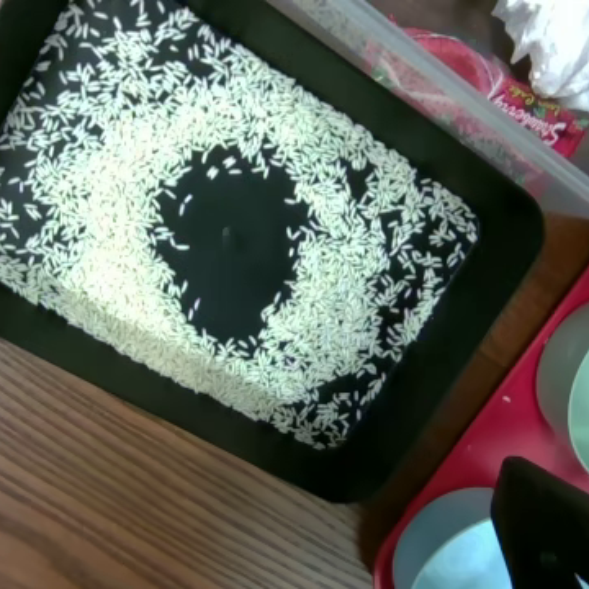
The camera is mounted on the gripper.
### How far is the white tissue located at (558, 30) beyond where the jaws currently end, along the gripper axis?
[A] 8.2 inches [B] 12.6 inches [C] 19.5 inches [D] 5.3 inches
[A] 8.2 inches

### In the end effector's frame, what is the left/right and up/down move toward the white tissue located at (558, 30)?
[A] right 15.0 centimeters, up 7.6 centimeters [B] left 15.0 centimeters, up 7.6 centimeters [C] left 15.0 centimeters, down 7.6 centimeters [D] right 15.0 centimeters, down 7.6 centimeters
[A] right 15.0 centimeters, up 7.6 centimeters

